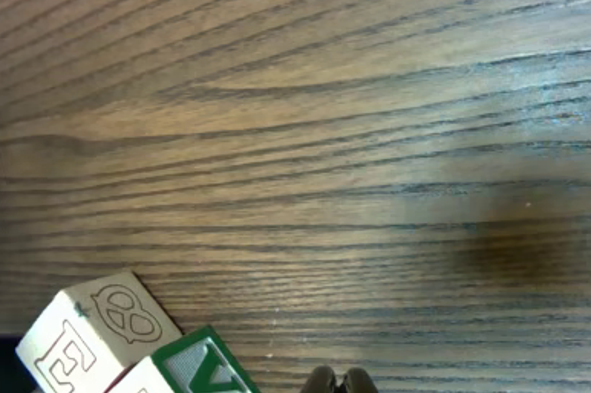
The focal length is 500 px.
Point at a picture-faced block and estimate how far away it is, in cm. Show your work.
Pixel: (101, 328)
Edge pixels: (55, 297), (122, 373)
Apparent span = √((122 − 55)² + (373 − 297)²) = 101 px
True span ≈ 2.9 cm
Depth = focal length × true span / apparent span = 500 × 2.9 / 101 = 14.4 cm
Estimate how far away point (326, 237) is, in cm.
14.6
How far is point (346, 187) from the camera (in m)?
0.143
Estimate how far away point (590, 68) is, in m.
0.121
